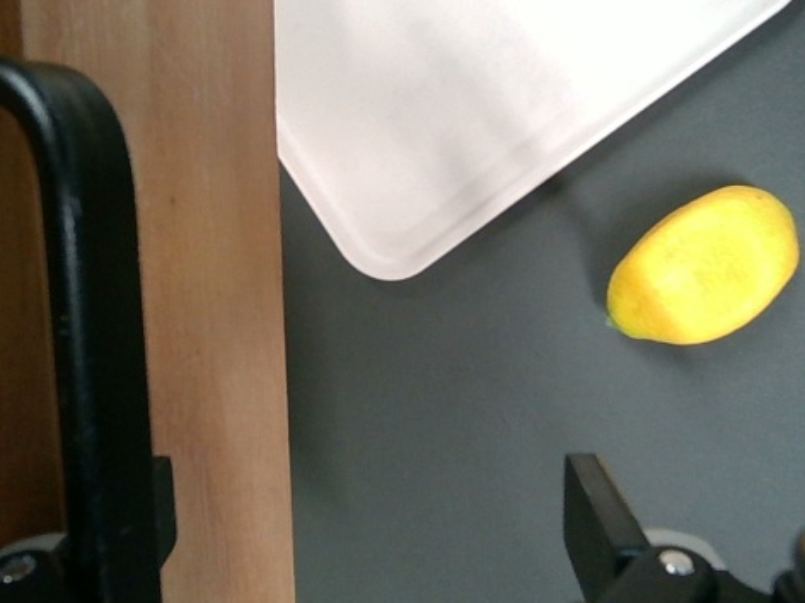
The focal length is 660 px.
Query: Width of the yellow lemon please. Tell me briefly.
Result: Approximately 5 cm.
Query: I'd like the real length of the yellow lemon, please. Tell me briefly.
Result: 8 cm or so.
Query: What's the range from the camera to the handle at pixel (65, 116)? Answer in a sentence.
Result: I'd estimate 10 cm.
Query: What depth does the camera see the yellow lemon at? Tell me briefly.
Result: Depth: 27 cm.
